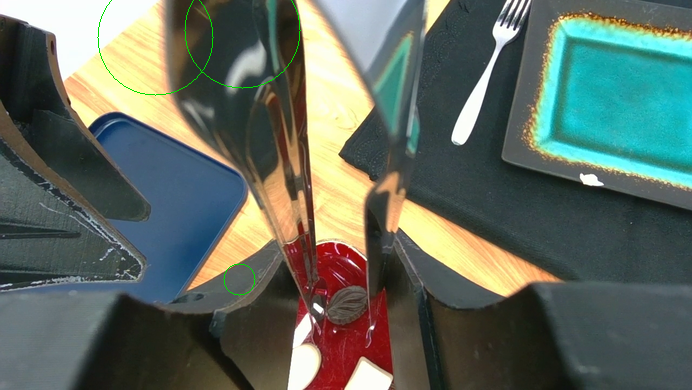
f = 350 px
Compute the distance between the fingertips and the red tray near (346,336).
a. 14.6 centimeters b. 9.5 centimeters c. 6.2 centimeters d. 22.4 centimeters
a
